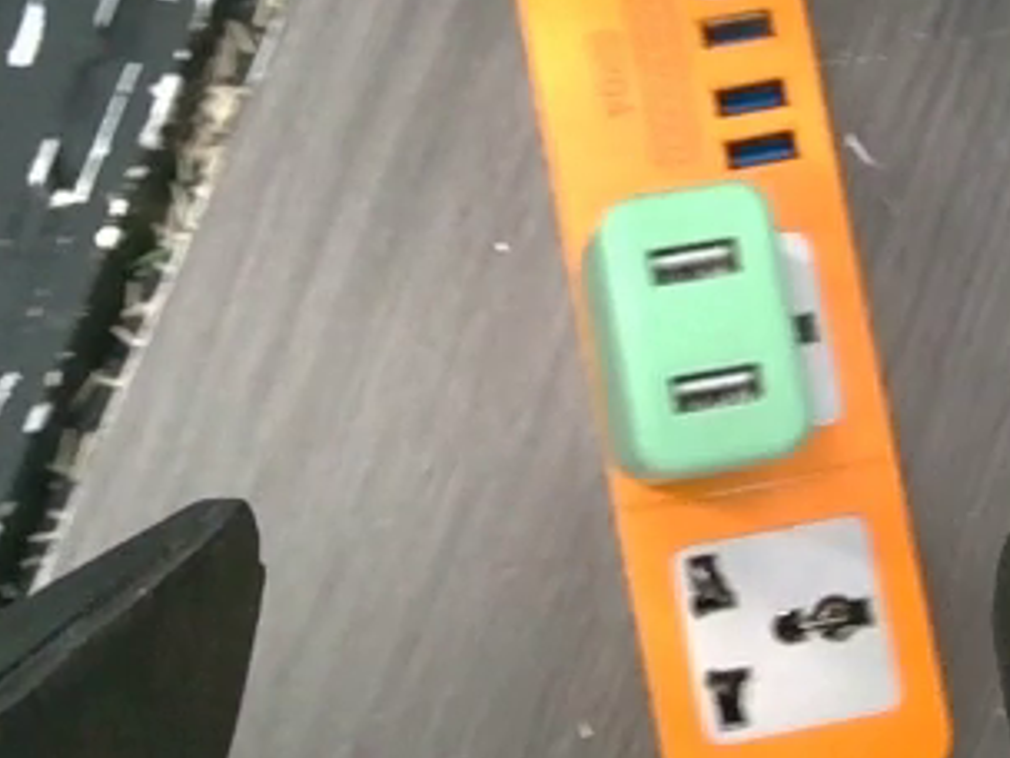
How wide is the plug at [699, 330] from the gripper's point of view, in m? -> To grasp the plug at [699, 330], the gripper must open about 0.028 m.
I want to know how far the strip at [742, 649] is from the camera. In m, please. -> From where the picture was taken, the strip at [742, 649] is about 0.242 m away.
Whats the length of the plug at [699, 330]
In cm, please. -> At full length, the plug at [699, 330] measures close to 3.9 cm.
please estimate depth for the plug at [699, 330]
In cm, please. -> The camera is separated from the plug at [699, 330] by 19.9 cm.
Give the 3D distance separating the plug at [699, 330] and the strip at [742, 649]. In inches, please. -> The strip at [742, 649] lies at a distance from the plug at [699, 330] of about 2.7 in.
